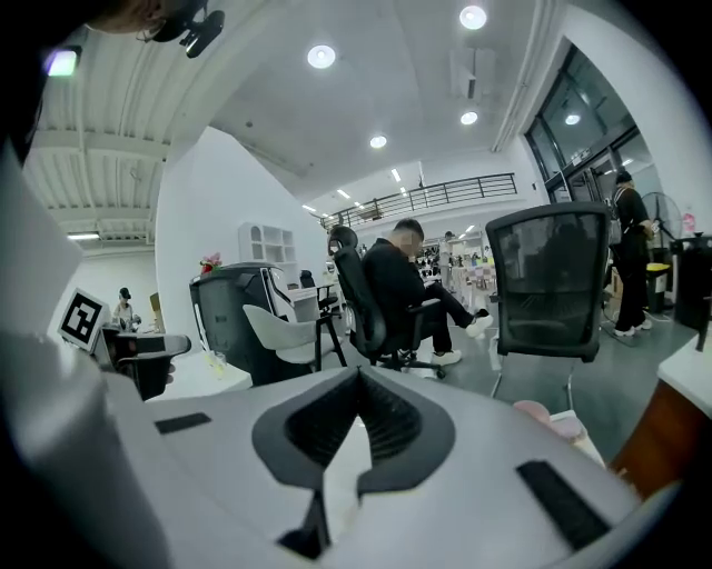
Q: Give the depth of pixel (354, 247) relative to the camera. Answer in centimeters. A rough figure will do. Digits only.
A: 88
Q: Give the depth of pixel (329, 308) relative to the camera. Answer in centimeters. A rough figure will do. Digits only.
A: 375
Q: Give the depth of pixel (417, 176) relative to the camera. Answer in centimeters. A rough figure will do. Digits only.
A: 534
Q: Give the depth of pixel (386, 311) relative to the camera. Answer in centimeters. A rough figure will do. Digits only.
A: 93
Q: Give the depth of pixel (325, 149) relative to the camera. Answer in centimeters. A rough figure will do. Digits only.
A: 469
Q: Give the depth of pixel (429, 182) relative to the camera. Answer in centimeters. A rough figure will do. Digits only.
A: 508
